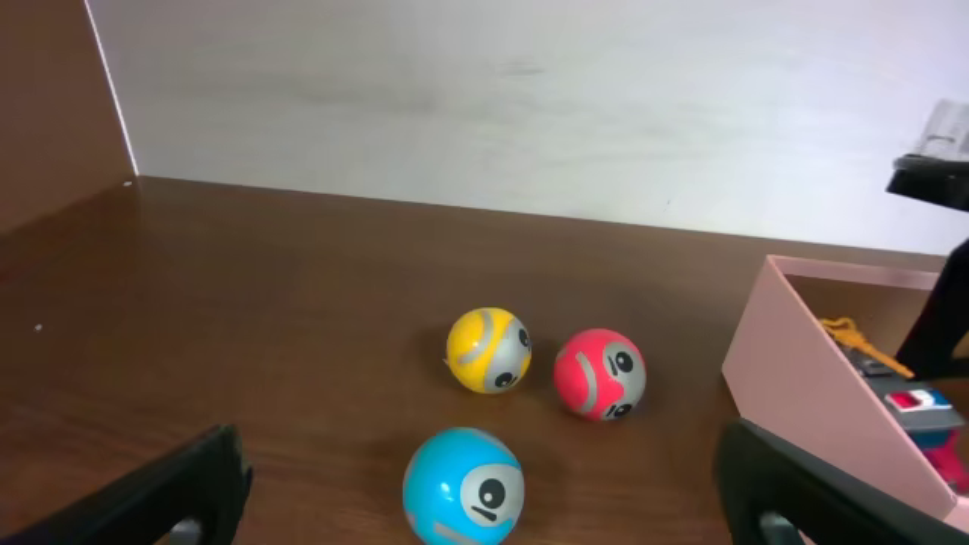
Q: If this scene were split into depth-ordered layers for compositing, would the layer for the blue ball located at column 462, row 477 sit above the layer for the yellow ball located at column 489, row 342?
A: Yes.
Q: Suppose the image is mirrored top-to-bottom; is the yellow ball located at column 489, row 342 then positioned lower in it than the blue ball located at column 462, row 477?
A: Yes.
